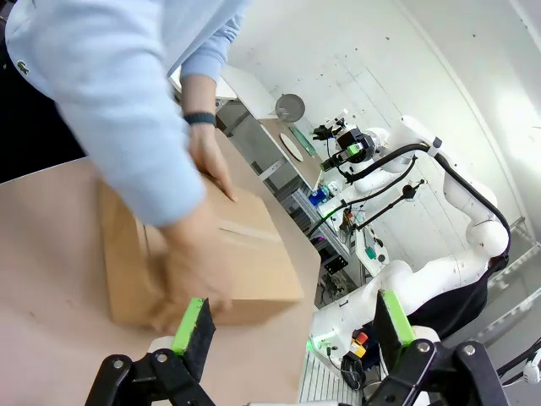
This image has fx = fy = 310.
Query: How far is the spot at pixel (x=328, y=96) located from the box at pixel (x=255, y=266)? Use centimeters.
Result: 284 cm.
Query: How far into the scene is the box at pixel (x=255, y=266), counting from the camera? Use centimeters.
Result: 51 cm.
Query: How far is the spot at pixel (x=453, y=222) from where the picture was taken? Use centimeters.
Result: 308 cm.
